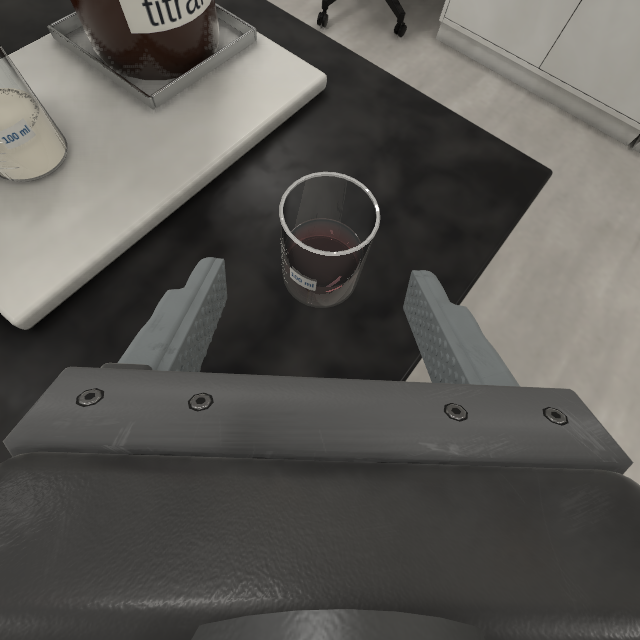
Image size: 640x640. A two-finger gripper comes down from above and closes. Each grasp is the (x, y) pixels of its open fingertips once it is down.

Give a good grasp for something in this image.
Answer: [[262, 233], [387, 254]]

